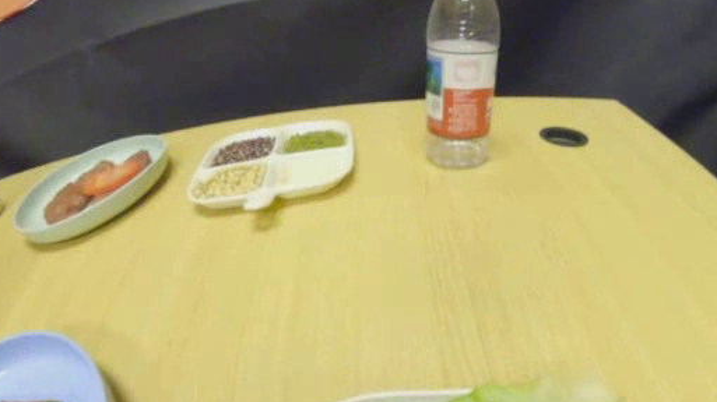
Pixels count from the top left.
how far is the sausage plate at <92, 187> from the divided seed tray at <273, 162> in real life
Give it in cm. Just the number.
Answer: 22.6
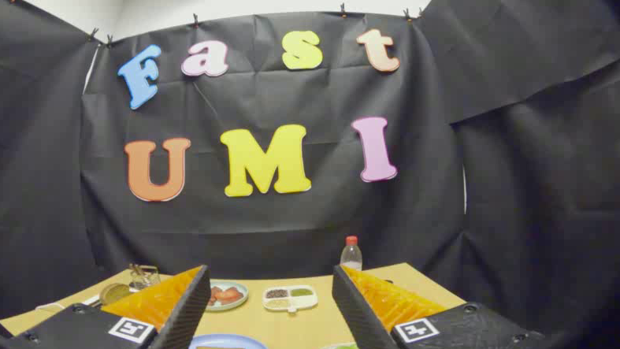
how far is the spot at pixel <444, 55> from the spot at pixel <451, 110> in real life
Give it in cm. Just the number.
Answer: 31.8
